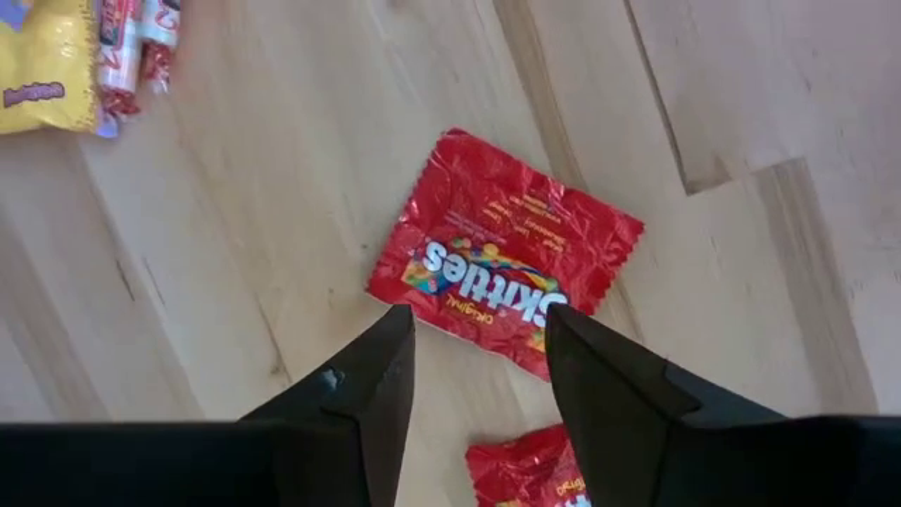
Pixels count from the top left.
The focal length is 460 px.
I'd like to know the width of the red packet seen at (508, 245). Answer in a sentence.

The width of the red packet seen at (508, 245) is 8.2 cm.

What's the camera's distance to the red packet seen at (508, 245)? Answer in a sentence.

The red packet seen at (508, 245) appears at a camera distance of 17.3 cm.

